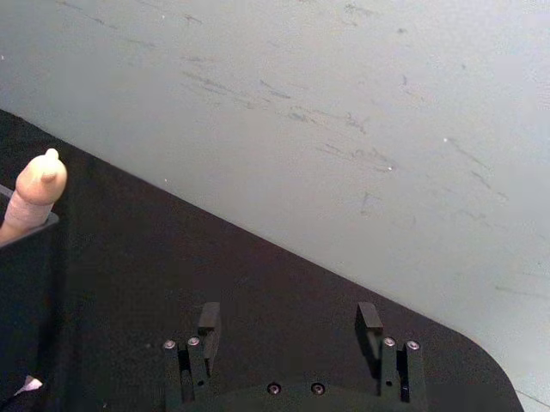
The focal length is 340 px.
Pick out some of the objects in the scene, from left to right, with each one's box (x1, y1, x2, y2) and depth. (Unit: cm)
1. black plastic bin: [0, 185, 58, 404]; 15.6 cm
2. beige rubber doll: [0, 148, 67, 245]; 13.9 cm

